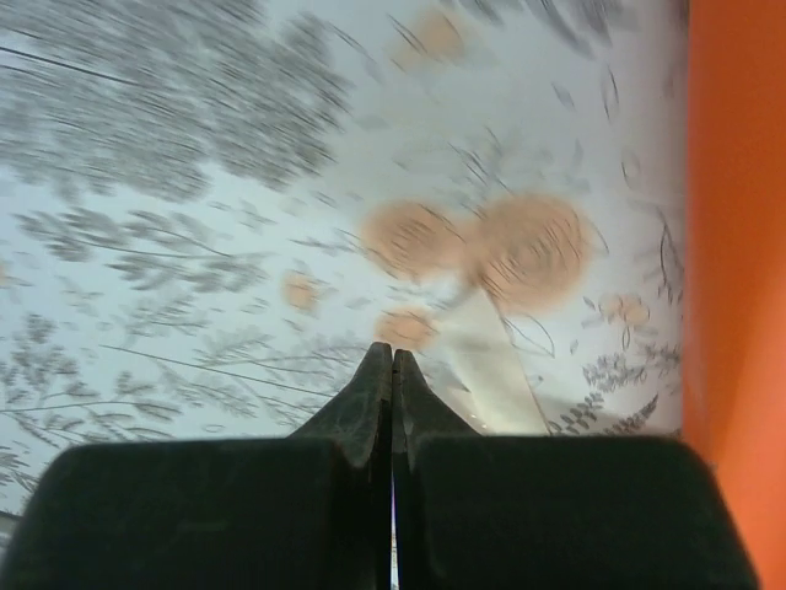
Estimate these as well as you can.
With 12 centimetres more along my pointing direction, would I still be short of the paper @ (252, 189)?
No

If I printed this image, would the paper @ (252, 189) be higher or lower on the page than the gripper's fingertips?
Higher

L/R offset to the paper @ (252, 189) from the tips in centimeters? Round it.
5 centimetres to the left

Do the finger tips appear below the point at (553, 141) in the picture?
Yes

